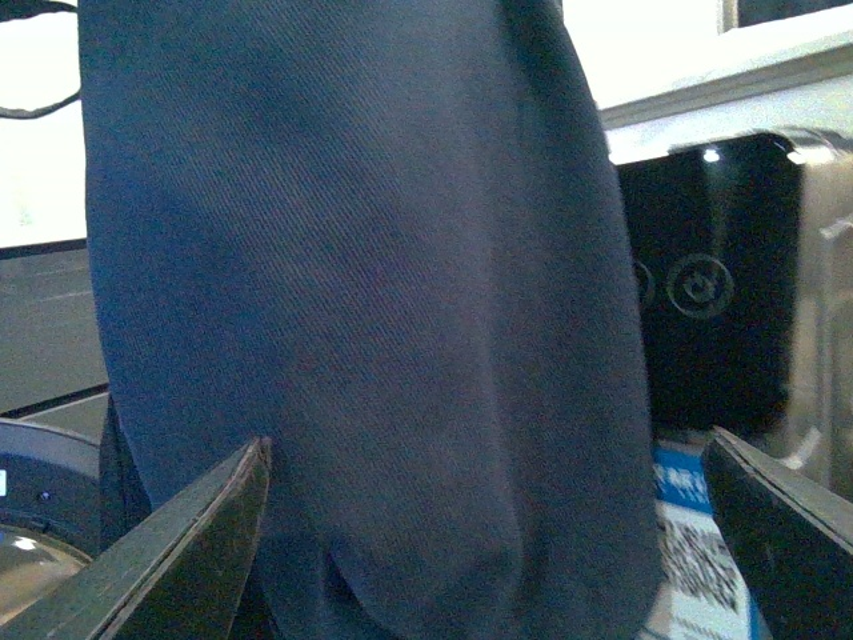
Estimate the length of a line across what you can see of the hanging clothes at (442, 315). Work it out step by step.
True size ≈ 13.7 cm
Opposite edges: (101, 330), (636, 308)
Size in pixels = √((636 - 101)² + (330 - 308)²) = 535 px
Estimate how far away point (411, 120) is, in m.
0.107
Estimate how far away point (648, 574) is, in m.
0.163
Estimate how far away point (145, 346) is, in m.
0.113
